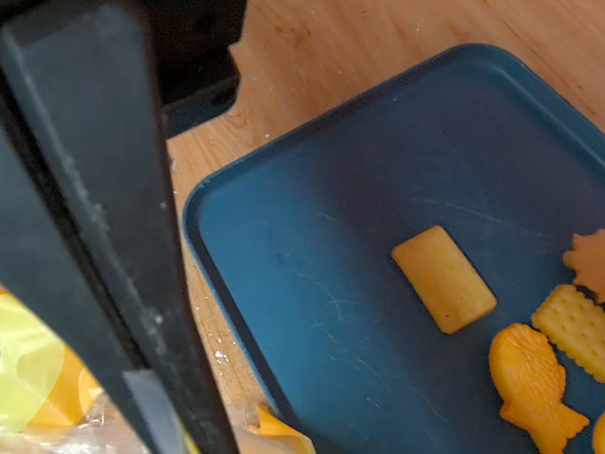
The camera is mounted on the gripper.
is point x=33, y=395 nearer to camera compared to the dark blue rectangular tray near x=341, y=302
yes

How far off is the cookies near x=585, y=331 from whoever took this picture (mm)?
269

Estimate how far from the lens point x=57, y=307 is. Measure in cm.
6.9

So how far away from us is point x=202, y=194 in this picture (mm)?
306

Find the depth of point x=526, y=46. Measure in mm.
397

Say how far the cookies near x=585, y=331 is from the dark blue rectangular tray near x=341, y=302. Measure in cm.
13.1

